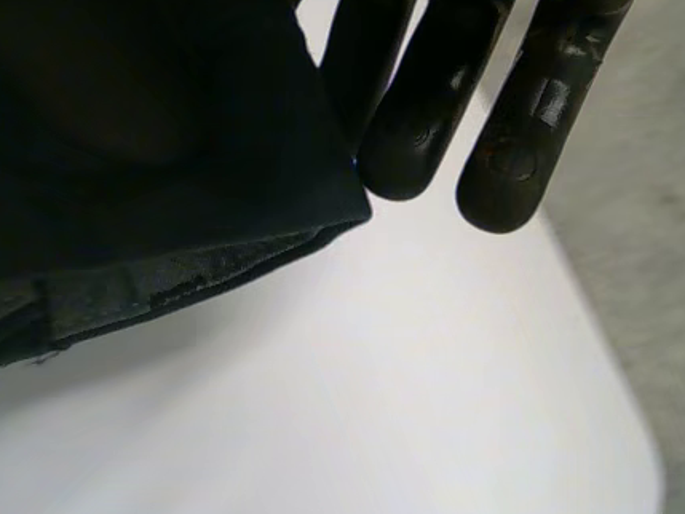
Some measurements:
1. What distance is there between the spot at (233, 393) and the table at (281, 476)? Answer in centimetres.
3.9 cm
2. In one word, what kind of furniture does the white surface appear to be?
Table
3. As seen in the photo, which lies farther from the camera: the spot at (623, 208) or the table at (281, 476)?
The spot at (623, 208)
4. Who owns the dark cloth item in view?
I can't tell from the photo who owns it.
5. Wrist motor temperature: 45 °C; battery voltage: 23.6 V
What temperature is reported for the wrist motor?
The wrist motor temperature is reported as 45 °C.
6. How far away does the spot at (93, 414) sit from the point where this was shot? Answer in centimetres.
20.5 cm
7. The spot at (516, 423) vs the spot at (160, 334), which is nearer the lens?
The spot at (160, 334)
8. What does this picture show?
A dark piece of fabric hangs beside black, rounded gripper fingers above a smooth white surface with a grey floor beyond it.
